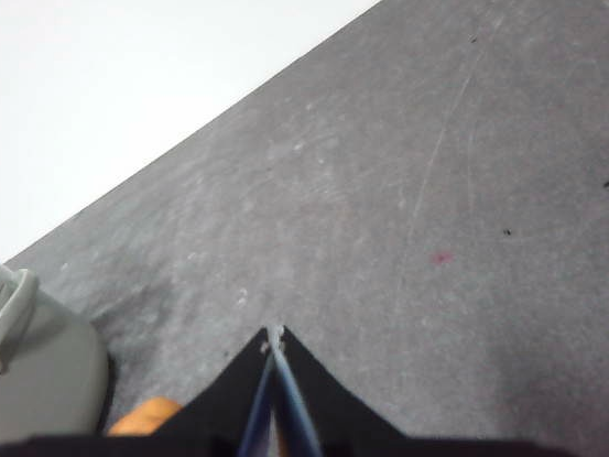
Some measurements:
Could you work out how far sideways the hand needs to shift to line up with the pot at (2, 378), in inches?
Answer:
6.6 left
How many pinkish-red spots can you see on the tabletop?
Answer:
Just one.
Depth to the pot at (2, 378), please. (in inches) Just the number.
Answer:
12.1
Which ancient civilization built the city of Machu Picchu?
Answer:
Machu Picchu was built by the Inca civilization in the 15th century.
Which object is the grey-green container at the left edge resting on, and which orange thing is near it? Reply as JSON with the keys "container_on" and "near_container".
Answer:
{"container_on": "grey surface", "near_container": "rounded orange object"}
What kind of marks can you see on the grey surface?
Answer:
The grey surface has thin pale scratches, small dark specks and a small pinkish-red spot.
